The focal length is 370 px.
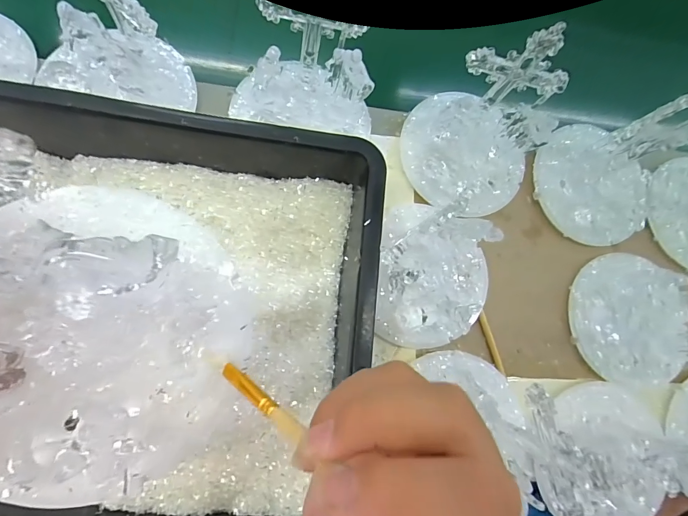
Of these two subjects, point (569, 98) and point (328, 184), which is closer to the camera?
point (328, 184)

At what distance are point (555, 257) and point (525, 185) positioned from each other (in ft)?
0.26

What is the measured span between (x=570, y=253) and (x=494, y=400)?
17.1cm

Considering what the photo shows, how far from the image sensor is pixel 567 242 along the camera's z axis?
372 mm

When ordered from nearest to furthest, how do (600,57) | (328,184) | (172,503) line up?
(172,503)
(328,184)
(600,57)

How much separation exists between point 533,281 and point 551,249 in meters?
0.04

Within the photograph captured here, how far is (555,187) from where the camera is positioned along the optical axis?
14.58 inches

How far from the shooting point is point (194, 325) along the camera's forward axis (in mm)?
162

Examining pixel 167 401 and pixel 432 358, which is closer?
pixel 167 401

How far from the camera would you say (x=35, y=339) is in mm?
137

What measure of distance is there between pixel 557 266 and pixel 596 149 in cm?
12.4

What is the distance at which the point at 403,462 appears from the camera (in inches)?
3.99

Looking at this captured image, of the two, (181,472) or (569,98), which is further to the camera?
(569,98)

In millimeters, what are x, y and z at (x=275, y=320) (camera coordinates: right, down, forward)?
(-54, 49, 290)

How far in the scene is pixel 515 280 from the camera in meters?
0.36

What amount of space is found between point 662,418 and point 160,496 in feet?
1.42

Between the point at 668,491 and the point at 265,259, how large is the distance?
1.295 ft

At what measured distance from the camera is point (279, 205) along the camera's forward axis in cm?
30.0

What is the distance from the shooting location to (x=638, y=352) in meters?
0.34

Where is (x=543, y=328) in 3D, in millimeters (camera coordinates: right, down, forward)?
(193, 68, 354)

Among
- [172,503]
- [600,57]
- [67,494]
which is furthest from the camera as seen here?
[600,57]

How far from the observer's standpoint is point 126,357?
0.15 metres

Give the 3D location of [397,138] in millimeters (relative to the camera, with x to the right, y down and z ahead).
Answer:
(53, -119, 364)
